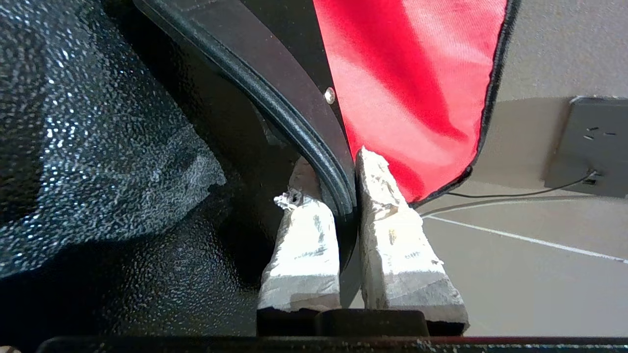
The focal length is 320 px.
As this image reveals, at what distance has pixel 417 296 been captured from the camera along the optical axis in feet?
0.244

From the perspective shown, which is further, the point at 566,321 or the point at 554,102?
the point at 566,321

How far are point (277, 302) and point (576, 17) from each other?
313mm

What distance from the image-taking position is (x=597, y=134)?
324 mm

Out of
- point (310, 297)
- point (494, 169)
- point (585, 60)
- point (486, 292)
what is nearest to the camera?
point (310, 297)

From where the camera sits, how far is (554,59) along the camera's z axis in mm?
279

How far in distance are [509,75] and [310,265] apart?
323 millimetres

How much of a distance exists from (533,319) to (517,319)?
0.025 metres

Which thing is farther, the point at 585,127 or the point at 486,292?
the point at 486,292

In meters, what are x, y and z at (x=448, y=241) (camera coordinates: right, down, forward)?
(0.284, 0.132, 0.680)

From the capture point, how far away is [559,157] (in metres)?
0.372

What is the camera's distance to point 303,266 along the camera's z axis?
0.082 m

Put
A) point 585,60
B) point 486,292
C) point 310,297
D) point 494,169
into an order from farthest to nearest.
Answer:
point 486,292, point 494,169, point 585,60, point 310,297

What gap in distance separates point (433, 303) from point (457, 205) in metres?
0.577

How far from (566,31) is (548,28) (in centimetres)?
1.3

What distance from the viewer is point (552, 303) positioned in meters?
0.559

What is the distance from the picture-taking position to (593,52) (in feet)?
0.860

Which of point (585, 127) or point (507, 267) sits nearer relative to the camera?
point (585, 127)

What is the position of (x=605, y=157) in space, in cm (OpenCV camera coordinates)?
(31.6, -2.6, 34.5)

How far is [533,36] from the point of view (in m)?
0.269

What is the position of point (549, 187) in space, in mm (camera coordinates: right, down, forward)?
(315, 9, 426)

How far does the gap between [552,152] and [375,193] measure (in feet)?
1.246

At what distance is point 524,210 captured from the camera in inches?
20.71
